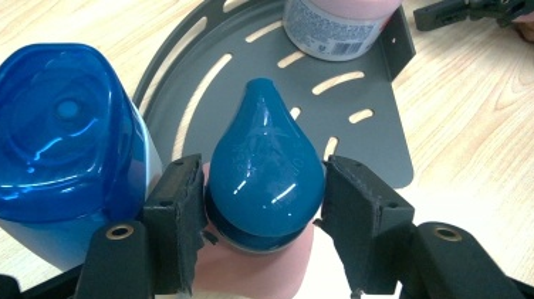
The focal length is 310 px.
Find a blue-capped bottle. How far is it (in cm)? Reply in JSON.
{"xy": [61, 172], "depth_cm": 6.5}
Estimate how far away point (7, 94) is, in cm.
6.9
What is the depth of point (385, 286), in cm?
8.0
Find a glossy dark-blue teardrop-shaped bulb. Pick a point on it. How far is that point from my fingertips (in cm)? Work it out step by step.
Where the fingertips would meet: at (262, 190), depth ≈ 11.4 cm
Glossy dark-blue teardrop-shaped bulb: at (266, 176), depth ≈ 9.1 cm
Forward = object depth - fingertip depth = 9.1 - 11.4 = -2.3 cm
Right of the fingertips ≈ -0.1 cm
Down from the fingertips ≈ -0.6 cm
Straight-line distance = √(forward² + right² + down²) = √((-2.3)² + (-0.1)² + (-0.6)²) = 2.4 cm
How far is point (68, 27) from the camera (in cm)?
28.1
